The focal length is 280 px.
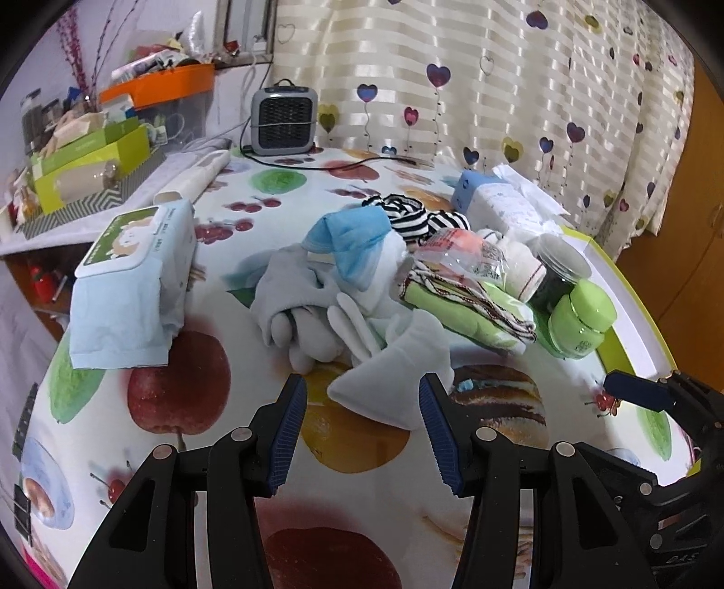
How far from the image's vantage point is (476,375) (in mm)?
188

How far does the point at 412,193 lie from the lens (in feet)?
1.264

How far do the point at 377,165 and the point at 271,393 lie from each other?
0.432 metres

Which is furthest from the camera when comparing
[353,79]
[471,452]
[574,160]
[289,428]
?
[574,160]

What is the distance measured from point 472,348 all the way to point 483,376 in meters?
0.025

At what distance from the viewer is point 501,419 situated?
165 millimetres

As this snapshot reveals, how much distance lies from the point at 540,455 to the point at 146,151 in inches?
27.32

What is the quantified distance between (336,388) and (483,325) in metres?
0.120

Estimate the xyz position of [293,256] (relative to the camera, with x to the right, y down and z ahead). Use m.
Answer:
(-0.044, -0.033, 0.175)

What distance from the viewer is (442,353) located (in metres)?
0.152

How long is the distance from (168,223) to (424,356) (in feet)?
0.676

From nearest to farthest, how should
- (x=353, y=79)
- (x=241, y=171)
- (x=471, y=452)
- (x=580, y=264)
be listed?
(x=471, y=452), (x=580, y=264), (x=241, y=171), (x=353, y=79)

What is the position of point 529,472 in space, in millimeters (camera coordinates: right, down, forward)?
(50, 49, 62)

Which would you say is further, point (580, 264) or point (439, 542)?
point (580, 264)

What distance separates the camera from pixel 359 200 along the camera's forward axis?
0.343 meters

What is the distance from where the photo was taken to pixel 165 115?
0.402 metres

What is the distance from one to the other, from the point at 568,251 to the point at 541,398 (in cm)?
16.0

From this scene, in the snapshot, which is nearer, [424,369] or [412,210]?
[424,369]

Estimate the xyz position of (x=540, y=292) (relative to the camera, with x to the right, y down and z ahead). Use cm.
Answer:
(18.2, -1.5, 24.2)

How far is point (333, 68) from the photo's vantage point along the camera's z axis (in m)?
0.448

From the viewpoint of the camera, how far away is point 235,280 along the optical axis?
0.720ft

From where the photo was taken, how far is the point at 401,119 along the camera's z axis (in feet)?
1.797

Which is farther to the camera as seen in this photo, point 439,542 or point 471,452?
point 439,542
